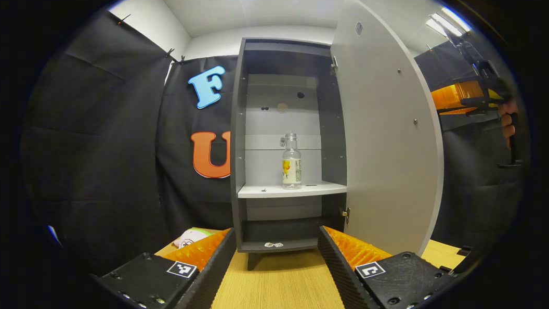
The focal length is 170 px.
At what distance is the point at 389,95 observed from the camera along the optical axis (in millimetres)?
267

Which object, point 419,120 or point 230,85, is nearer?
point 419,120

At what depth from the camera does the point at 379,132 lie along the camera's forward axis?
31.4 centimetres

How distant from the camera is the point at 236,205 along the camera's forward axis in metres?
0.42

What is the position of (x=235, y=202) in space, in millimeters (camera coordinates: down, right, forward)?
(144, -106, 421)

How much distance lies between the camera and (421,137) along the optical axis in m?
0.20

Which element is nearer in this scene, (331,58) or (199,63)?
(331,58)

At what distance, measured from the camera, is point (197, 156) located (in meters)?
0.88

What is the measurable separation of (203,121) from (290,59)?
639mm

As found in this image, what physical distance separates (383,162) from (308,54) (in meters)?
0.51

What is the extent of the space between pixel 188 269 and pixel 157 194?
979 mm

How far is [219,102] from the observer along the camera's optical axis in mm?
947

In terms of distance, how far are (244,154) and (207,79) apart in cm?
73.8

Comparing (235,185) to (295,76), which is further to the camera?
(295,76)

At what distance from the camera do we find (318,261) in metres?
0.46

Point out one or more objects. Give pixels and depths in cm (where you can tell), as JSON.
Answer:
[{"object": "table", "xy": [284, 295]}, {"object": "grey cabinet", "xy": [289, 123], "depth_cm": 73.1}, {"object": "clear bottle", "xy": [291, 161]}]

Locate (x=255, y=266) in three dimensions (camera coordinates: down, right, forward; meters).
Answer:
(0.441, -0.072, 0.454)

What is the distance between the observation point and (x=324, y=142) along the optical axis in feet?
2.24
